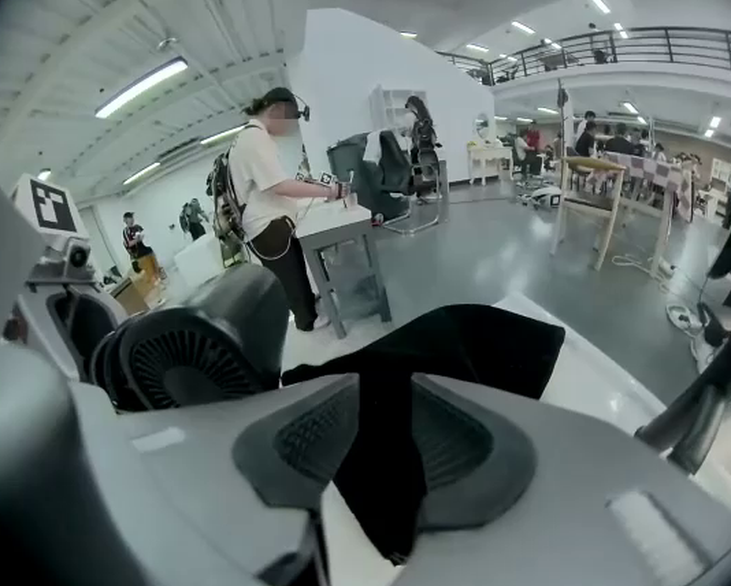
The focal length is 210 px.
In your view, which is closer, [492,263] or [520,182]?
[492,263]

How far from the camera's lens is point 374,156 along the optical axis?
1.609m

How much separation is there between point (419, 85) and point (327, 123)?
71.90 inches

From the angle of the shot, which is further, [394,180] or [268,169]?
[394,180]

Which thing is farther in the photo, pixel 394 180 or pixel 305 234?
pixel 394 180

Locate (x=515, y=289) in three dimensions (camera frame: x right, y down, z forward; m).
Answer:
(0.875, -0.004, 1.038)

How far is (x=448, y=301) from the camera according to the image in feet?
3.699

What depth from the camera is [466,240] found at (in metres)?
1.667

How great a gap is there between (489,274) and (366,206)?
61.25 inches

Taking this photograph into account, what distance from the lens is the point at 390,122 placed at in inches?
106.04

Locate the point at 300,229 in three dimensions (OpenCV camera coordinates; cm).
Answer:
(-36.3, -34.5, 108.8)

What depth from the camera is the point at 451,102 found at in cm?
275.4

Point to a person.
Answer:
[268, 189]

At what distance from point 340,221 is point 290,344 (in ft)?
3.244

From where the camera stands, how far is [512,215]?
190.1cm

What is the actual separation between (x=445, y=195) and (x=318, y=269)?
2.918 metres

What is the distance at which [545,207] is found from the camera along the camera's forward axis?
6.303 ft

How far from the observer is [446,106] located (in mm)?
2783

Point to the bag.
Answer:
[481, 340]
